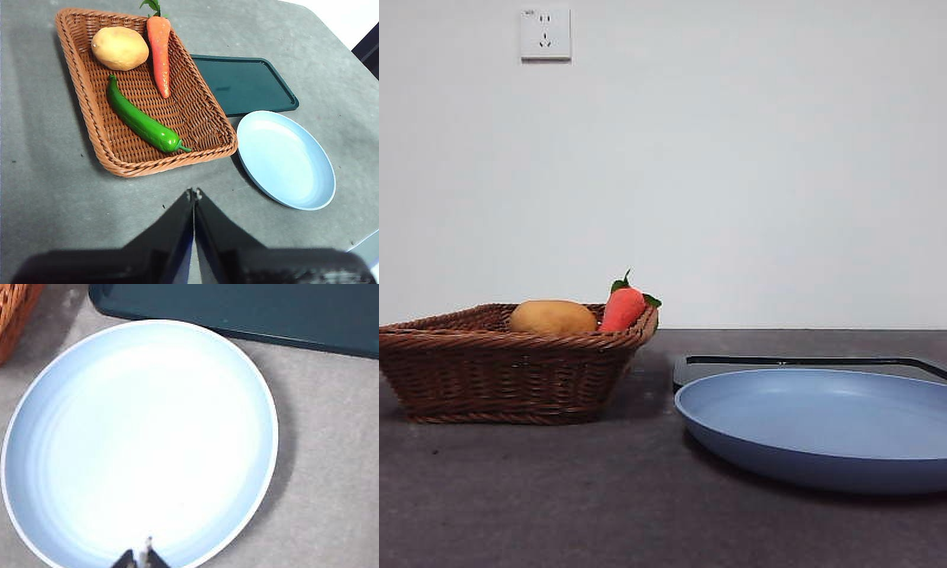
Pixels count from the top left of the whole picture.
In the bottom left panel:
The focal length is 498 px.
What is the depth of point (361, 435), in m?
0.325
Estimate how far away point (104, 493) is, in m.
0.364
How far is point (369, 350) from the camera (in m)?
0.337
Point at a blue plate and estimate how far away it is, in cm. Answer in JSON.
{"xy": [141, 447], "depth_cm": 36.8}
